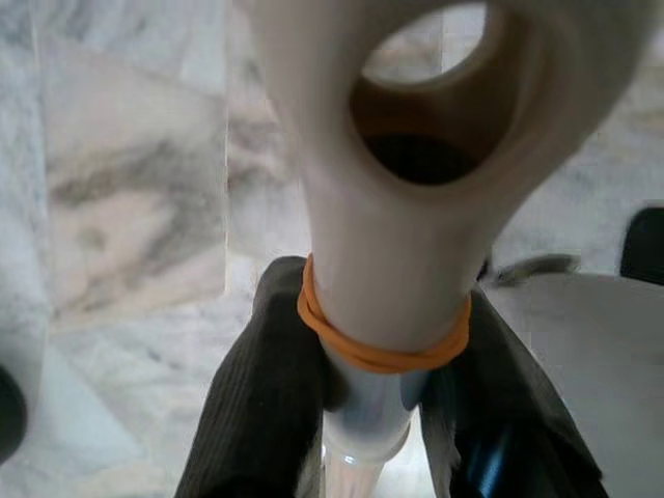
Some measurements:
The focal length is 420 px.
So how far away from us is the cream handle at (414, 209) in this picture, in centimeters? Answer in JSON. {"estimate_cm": 5.7}
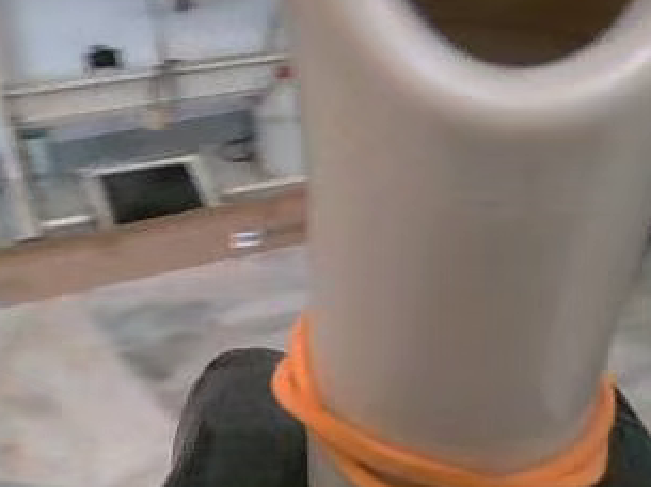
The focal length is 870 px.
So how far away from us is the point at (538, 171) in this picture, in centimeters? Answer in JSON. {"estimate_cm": 6.2}
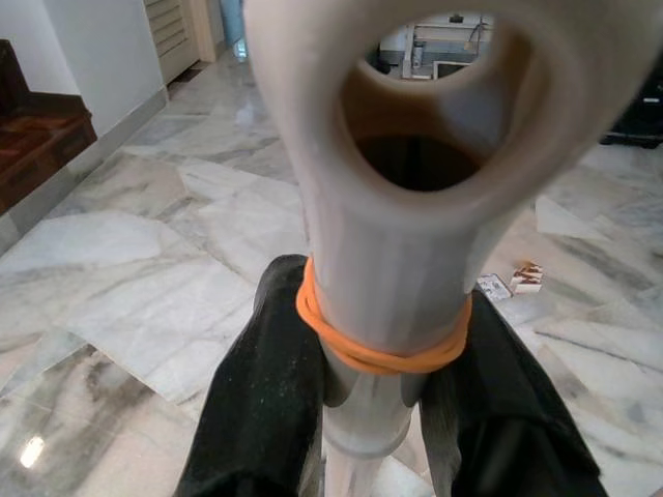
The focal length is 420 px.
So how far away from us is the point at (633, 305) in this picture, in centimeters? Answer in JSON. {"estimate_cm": 107.6}
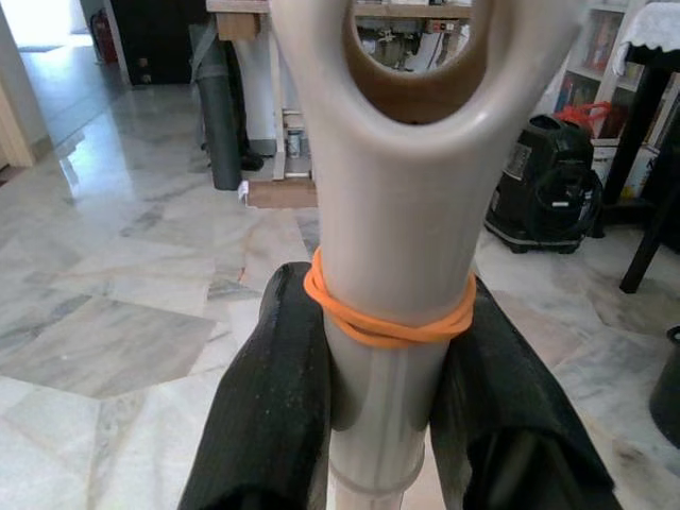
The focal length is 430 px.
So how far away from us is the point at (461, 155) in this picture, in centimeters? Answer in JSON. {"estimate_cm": 6.2}
